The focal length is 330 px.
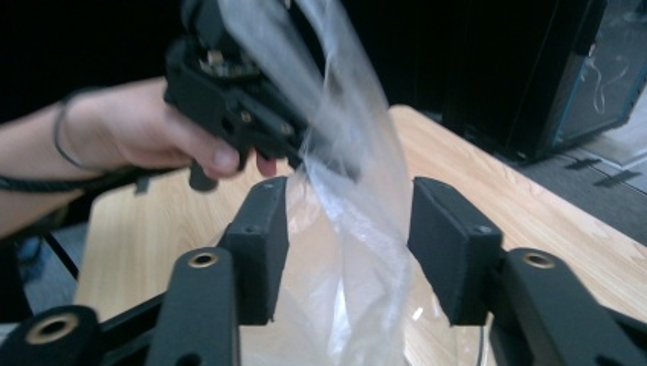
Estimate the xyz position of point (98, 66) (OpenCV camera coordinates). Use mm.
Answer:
(-691, -359, 1014)

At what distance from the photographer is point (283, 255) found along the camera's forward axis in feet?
0.29

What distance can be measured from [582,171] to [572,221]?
132.2 cm

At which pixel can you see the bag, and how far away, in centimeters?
(359, 176), 18.5 centimeters

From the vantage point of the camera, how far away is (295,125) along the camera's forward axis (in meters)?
0.21

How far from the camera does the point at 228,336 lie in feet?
0.16

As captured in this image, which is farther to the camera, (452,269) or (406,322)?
(406,322)

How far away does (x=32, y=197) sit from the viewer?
26.3cm

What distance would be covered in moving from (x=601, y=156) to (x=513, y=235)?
1528 millimetres

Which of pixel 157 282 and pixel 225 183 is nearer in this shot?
pixel 157 282

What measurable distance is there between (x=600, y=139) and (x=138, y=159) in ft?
6.61

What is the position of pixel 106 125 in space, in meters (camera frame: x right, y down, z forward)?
(-0.151, -0.040, 0.230)

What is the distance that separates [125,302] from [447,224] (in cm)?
40.9

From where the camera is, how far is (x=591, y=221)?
394mm

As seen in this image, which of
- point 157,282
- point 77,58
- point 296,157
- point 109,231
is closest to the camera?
point 296,157

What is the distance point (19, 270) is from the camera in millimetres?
417

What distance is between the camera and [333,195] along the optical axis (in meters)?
0.18

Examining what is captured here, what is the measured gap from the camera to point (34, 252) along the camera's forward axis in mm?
1306
